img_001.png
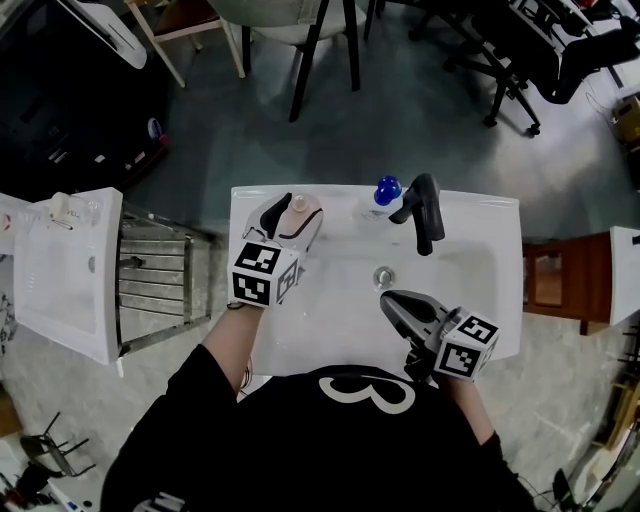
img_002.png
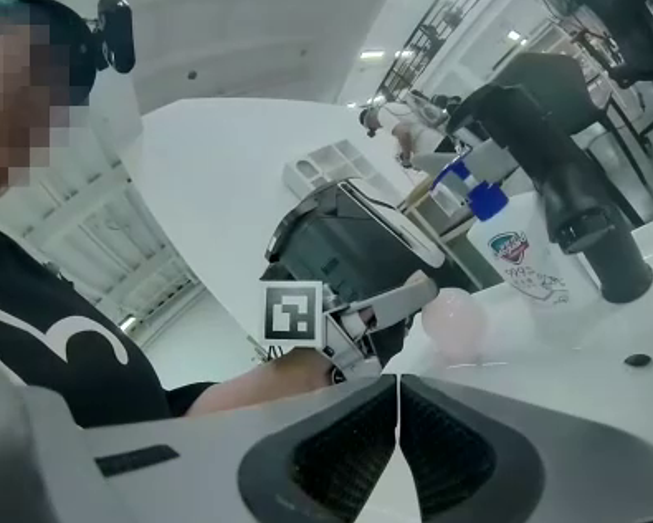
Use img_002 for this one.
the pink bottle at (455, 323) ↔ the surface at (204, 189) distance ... 228.9 cm
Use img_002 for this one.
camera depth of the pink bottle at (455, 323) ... 25.8 cm
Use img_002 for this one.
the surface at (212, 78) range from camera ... 470.8 cm
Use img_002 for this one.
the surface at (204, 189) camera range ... 208.7 cm
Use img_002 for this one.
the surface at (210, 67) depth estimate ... 443.6 cm
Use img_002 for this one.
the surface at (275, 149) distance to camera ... 277.1 cm
